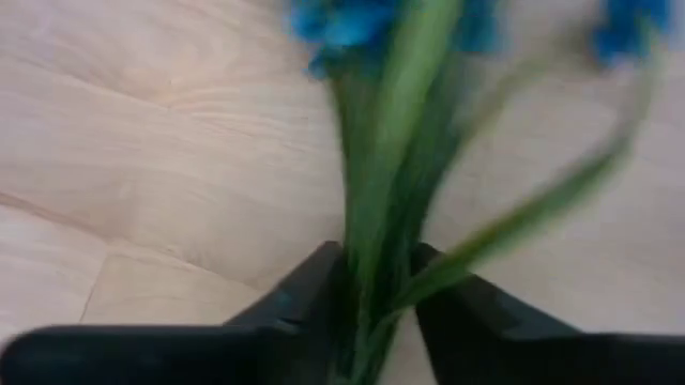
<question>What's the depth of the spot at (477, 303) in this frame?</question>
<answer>2.6 in</answer>
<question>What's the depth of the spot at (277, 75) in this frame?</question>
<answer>4.6 in</answer>
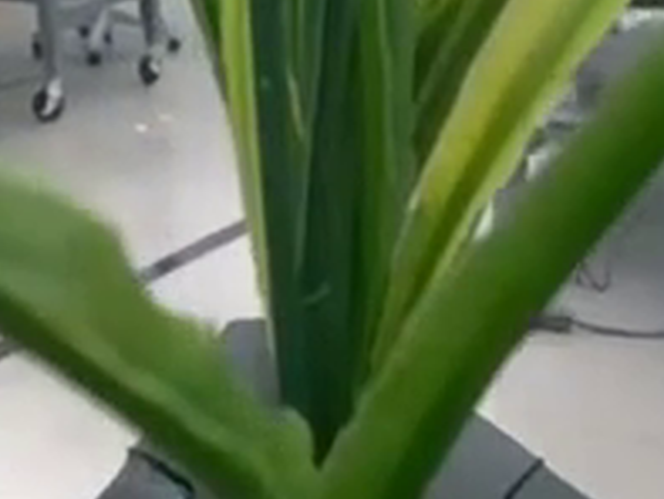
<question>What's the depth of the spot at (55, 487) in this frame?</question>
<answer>74.0 in</answer>
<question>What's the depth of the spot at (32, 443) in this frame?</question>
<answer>78.9 in</answer>
